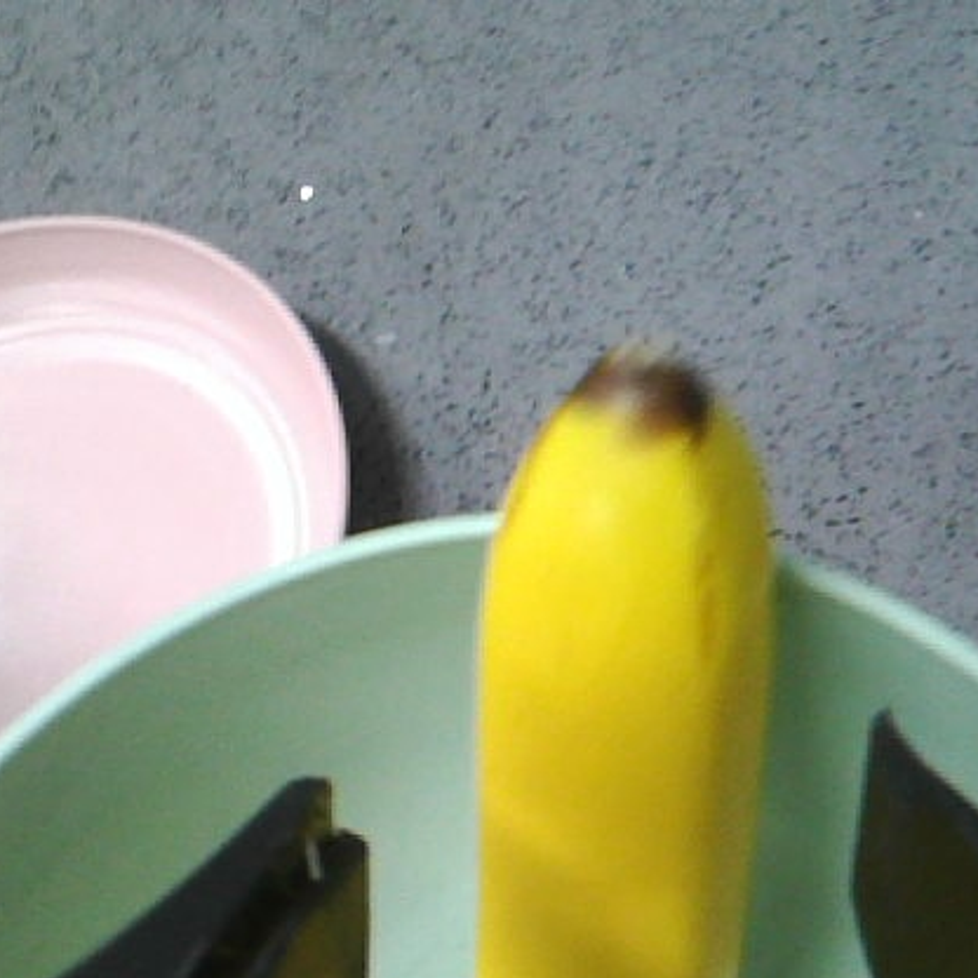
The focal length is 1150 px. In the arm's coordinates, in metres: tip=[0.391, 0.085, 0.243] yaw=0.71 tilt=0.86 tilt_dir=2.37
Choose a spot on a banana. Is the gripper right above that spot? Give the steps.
Banana: pixel (624, 708)
Going straight down, the gripper lands at: (643, 927)
Offset right in the image ≈ 0.001 m
Offset up in the image ≈ 0.021 m
Image right, in the arm's axes = (cos(yaw), sin(yaw)) = (cos(0.71), sin(0.71)) = (0.758, 0.652)
Image up, in the arm's axes = (-sin(yaw), cos(yaw)) = (-0.652, 0.758)
Move = offset right × image right + offset up × image up = 0.001 × (0.758, 0.652) + 0.021 × (-0.652, 0.758) = (-0.013, 0.017) m
New position = tip + move = (0.391, 0.085) + (-0.013, 0.017) = (0.378, 0.102) m
Length of the move = √((-0.013)² + 0.017²) = 0.021 m
Lined up (within 0.02 m)? 0.021 ≥ 0.02, so no
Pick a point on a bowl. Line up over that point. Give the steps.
Bowl: pixel (121, 779)
Going straight down, the gripper lands at: (643, 927)
Offset right in the image ≈ -0.084 m
Offset up in the image ≈ 0.028 m
Image right, in the arm's axes = (cos(yaw), sin(yaw)) = (cos(0.71), sin(0.71)) = (0.758, 0.652)
Image up, in the arm's axes = (-sin(yaw), cos(yaw)) = (-0.652, 0.758)
Move = offset right × image right + offset up × image up = -0.084 × (0.758, 0.652) + 0.028 × (-0.652, 0.758) = (-0.082, -0.034) m
New position = tip + move = (0.391, 0.085) + (-0.082, -0.034) = (0.309, 0.051) m
Length of the move = √((-0.082)² + (-0.034)²) = 0.089 m
Lined up before moving (within 0.02 m)? 0.089 ≥ 0.02, so no
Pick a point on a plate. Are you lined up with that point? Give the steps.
Plate: pixel (50, 450)
Going straight down, the gripper lands at: (643, 927)
Offset right in the image ≈ -0.160 m
Offset up in the image ≈ 0.144 m
Image right, in the arm's axes = (cos(yaw), sin(yaw)) = (cos(0.71), sin(0.71)) = (0.758, 0.652)
Image up, in the arm's axes = (-sin(yaw), cos(yaw)) = (-0.652, 0.758)
Move = offset right × image right + offset up × image up = -0.160 × (0.758, 0.652) + 0.144 × (-0.652, 0.758) = (-0.215, 0.005) m
New position = tip + move = (0.391, 0.085) + (-0.215, 0.005) = (0.176, 0.090) m
Length of the move = √((-0.215)² + 0.005²) = 0.215 m
Lined up (within 0.02 m)? 0.215 ≥ 0.02, so no
